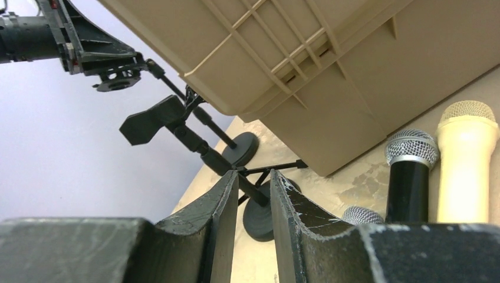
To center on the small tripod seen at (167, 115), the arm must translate left.
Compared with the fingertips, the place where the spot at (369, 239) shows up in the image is lower.
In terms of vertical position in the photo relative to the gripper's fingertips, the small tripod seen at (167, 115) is further up.
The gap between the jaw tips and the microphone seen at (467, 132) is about 21.8 centimeters.
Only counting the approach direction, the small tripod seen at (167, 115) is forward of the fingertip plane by 15.9 centimeters.
